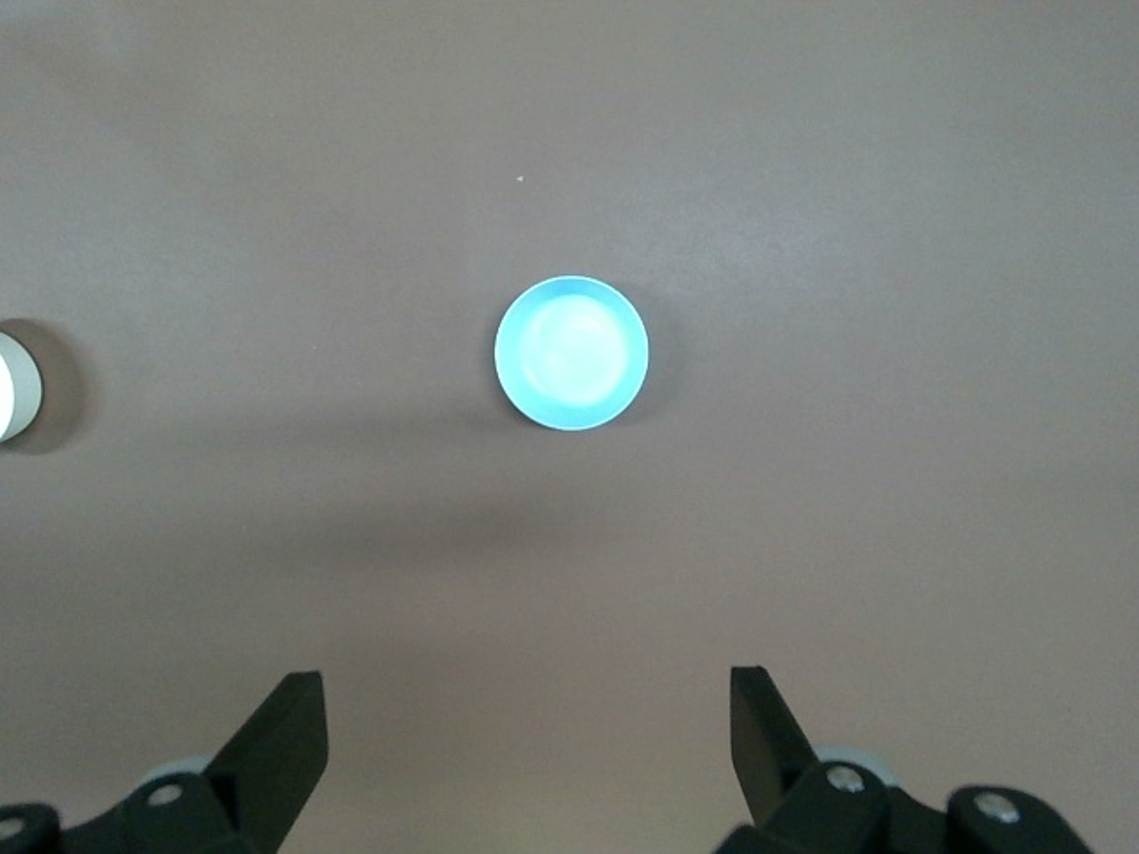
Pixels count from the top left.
The blue bowl at [572, 353] measures 122mm across.
The distance from the camera to the white bowl at [16, 383] is 559mm.
Seen from the camera, the blue bowl at [572, 353] lies at a depth of 573mm.
